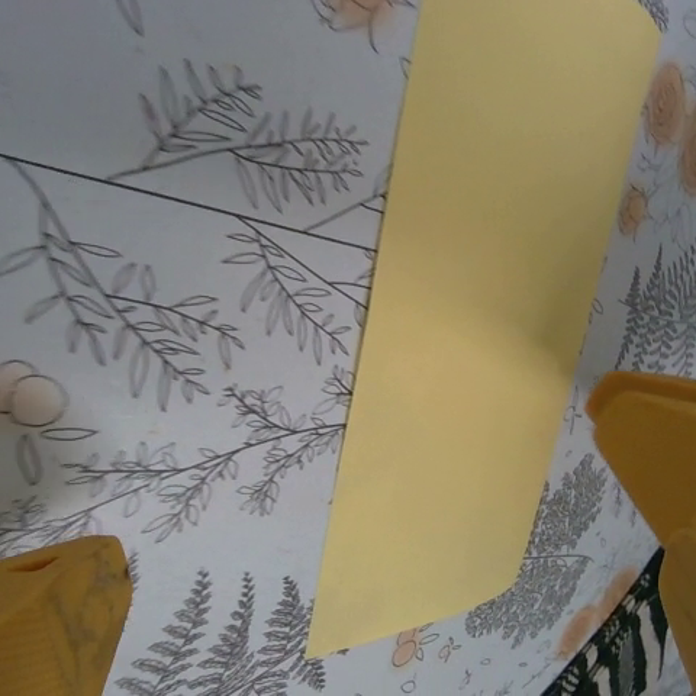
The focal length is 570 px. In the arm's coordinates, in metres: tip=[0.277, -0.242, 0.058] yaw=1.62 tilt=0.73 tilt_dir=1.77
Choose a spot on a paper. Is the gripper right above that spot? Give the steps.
Paper: pixel (525, 97)
Spot straight below the gripper: (248, 451)
Error right in the image: about 0.092 m
Error up in the image: about 0.077 m
Image right, in the arm's axes = (cos(yaw), sin(yaw)) = (cos(1.62), sin(1.62)) = (-0.049, 0.999)
Image up, in the arm's axes = (-sin(yaw), cos(yaw)) = (-0.999, -0.049)
Move = error right * image right + error up * image up = 0.092 * (-0.049, 0.999) + 0.077 * (-0.999, -0.049) = (-0.081, 0.088) m
Target = tip + move = (0.277, -0.242) + (-0.081, 0.088) = (0.196, -0.154) m
Distance to move = sqrt((-0.081)^2 + 0.088^2) = 0.120 m
Lined up (within 0.02 m)? 0.120 >= 0.02, so no
